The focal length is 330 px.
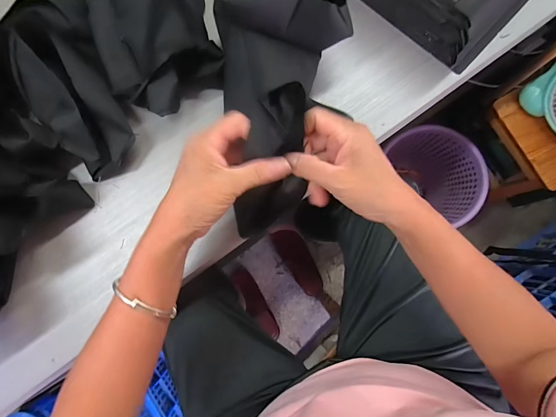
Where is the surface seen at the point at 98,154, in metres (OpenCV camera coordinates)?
(-0.212, -0.063, 0.370)

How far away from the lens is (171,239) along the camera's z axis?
10.85 inches

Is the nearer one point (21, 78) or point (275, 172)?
point (275, 172)

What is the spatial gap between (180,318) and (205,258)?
126mm

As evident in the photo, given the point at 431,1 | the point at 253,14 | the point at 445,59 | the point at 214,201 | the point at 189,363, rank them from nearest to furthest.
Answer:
1. the point at 214,201
2. the point at 253,14
3. the point at 431,1
4. the point at 445,59
5. the point at 189,363

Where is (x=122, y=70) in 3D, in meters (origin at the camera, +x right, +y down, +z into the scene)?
(-0.181, -0.161, 0.365)

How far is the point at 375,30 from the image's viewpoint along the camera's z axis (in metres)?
0.429

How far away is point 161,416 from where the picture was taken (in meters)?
0.793

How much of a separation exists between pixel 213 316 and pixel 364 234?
25.6 centimetres

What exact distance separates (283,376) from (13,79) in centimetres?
52.4

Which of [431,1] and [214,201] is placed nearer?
[214,201]

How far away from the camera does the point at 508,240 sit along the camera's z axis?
3.549 ft

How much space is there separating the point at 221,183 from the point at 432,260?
0.679ft

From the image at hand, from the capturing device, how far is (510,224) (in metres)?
1.093

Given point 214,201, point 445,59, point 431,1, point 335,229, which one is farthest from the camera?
point 335,229

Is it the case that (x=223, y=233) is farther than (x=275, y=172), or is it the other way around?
(x=223, y=233)

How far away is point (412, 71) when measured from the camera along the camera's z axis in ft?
1.413

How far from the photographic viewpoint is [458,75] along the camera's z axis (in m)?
0.421

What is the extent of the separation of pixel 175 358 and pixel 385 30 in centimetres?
53.7

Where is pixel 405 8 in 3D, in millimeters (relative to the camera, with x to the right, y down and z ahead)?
(151, -239, 397)

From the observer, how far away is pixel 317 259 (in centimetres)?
109.8

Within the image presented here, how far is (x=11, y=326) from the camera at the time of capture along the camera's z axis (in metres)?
0.380

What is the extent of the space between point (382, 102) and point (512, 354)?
0.970 feet
